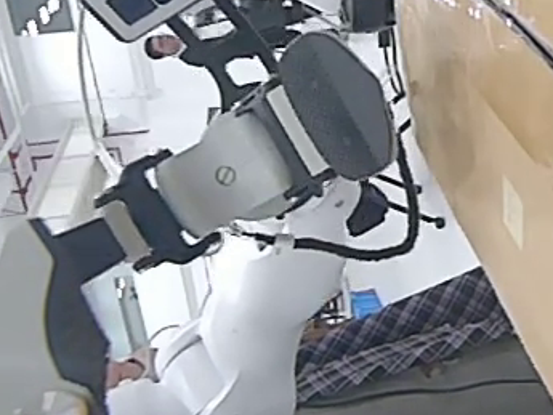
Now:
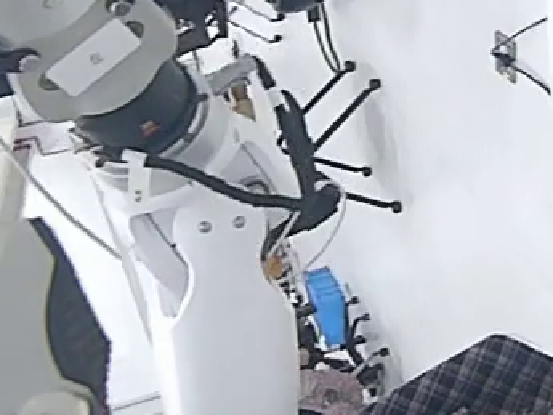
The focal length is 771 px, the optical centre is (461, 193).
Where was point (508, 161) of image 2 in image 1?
hidden
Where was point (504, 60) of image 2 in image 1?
hidden
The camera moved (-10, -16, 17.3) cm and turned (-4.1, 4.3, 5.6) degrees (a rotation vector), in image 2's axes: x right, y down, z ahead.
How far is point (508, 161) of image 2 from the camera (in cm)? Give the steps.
Same point in image 1: hidden, so can't triangulate
Depth ≈ 219.0 cm
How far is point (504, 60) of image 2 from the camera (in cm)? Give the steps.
Same point in image 1: hidden, so can't triangulate
Depth ≈ 204.0 cm
